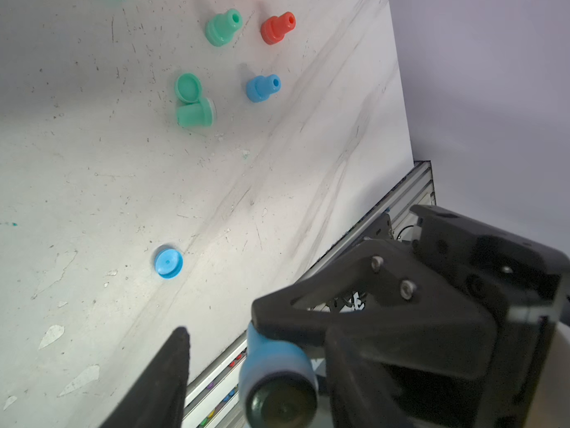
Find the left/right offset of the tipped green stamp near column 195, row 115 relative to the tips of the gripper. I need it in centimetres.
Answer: Best guess: 6.2 cm left.
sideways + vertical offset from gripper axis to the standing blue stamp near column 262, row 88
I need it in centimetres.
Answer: Go 0.2 cm right and 3.8 cm up.
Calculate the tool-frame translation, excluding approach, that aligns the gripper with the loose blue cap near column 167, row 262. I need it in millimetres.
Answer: The gripper should go 91 mm left and 97 mm down.
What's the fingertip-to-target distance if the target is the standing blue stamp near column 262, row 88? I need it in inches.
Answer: Close to 10.3 in.
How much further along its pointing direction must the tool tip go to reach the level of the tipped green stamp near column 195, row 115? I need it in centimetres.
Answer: Approx. 20.2 cm.
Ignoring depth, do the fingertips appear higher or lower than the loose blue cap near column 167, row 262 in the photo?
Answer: In the photo, the fingertips appear lower than the loose blue cap near column 167, row 262.
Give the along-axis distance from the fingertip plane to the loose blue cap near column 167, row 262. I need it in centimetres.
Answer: 14.8 cm.
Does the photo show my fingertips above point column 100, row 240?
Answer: No.
